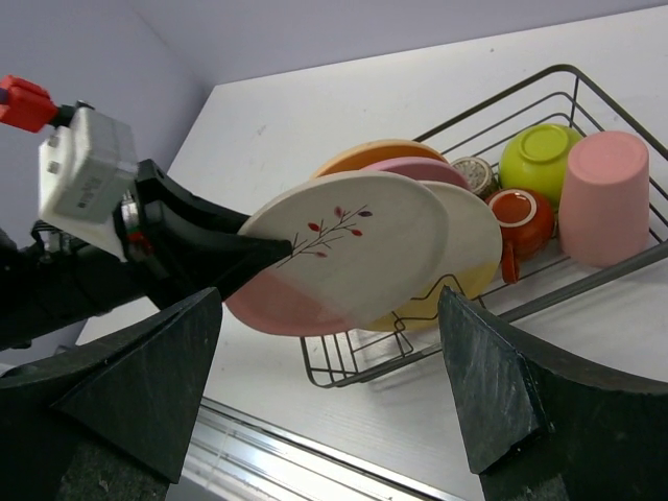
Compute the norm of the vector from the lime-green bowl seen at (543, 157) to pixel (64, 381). Around 49.4 cm.
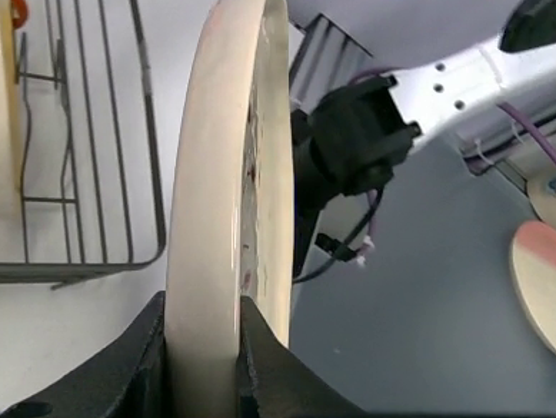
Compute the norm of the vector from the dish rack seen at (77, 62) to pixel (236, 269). Around 45.1 cm.
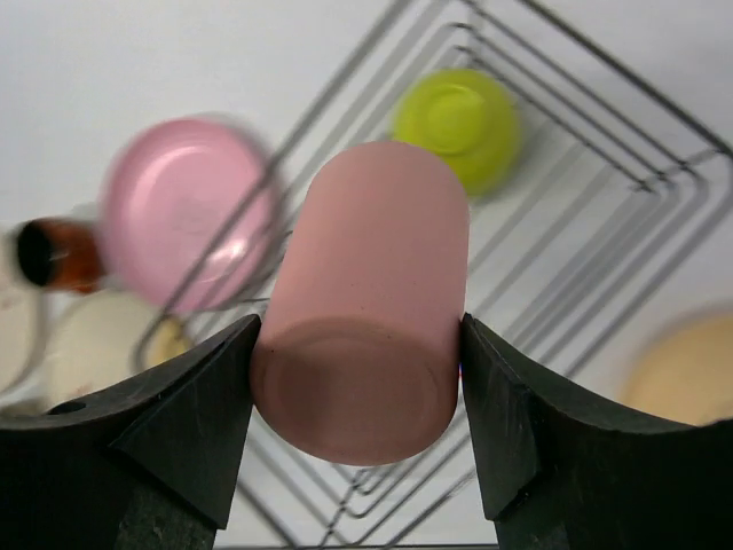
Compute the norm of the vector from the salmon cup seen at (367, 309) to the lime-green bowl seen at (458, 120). Around 26.4 cm.
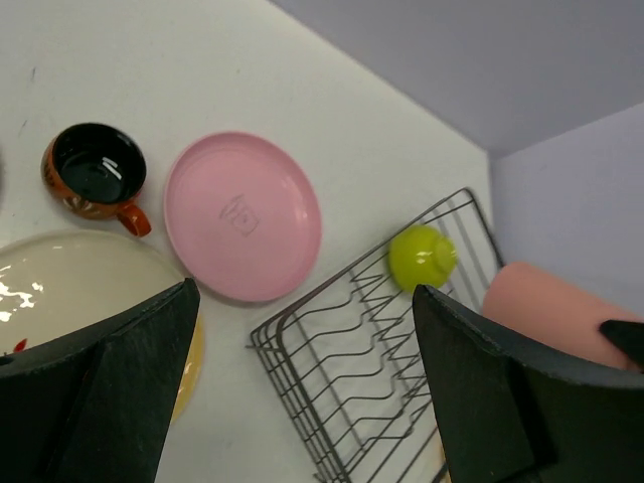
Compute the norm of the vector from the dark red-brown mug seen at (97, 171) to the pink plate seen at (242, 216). Around 15.9 cm.
